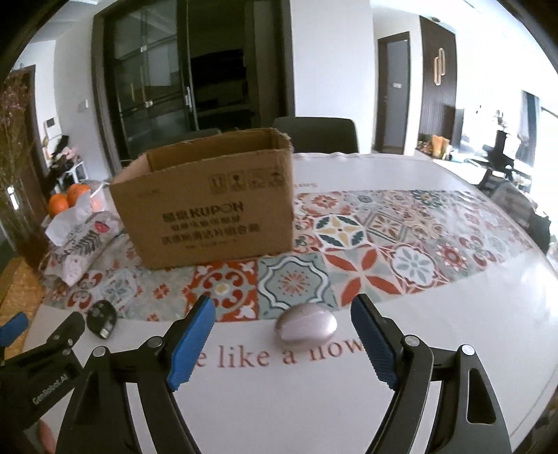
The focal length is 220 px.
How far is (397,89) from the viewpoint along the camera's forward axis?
252.8cm

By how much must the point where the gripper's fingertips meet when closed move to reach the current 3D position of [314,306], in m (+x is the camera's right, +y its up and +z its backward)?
(0.031, -0.029, -0.078)

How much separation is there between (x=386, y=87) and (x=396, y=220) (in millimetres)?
3781

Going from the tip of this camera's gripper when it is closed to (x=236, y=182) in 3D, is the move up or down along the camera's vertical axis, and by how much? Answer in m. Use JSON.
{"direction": "up", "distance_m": 0.100}

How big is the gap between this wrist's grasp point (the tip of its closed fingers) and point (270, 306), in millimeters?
121

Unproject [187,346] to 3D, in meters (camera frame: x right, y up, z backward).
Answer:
(-0.037, -0.041, -0.071)

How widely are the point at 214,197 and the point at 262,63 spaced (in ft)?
5.236

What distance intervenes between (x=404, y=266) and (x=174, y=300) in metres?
0.322

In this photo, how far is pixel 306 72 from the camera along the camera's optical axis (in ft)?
3.624

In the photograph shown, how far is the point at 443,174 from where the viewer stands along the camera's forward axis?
0.579 m

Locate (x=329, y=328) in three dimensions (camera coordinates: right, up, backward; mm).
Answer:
(45, -83, -190)

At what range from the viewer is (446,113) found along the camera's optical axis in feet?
6.054

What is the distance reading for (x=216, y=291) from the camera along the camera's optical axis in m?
0.262

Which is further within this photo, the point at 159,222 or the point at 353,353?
the point at 159,222

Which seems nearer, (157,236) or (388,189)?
(157,236)

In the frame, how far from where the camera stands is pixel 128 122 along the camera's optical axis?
1.218 m

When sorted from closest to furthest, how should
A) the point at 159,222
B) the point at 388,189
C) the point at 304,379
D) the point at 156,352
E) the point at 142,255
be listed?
the point at 156,352 < the point at 304,379 < the point at 159,222 < the point at 142,255 < the point at 388,189

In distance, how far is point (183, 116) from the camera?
1.293 metres

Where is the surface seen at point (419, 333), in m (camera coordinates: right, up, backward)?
(0.157, -0.106, -0.193)

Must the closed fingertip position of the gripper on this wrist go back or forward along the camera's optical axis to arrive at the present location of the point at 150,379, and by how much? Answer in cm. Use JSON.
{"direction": "back", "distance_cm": 8.1}

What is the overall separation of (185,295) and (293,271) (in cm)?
14.8

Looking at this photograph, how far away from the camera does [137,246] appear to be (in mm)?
256

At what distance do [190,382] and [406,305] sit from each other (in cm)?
26.0

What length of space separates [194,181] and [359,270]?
236 mm

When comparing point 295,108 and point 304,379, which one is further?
point 295,108

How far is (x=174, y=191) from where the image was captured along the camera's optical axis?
0.219m

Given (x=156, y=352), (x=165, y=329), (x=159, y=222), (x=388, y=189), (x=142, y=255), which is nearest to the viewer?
(x=156, y=352)
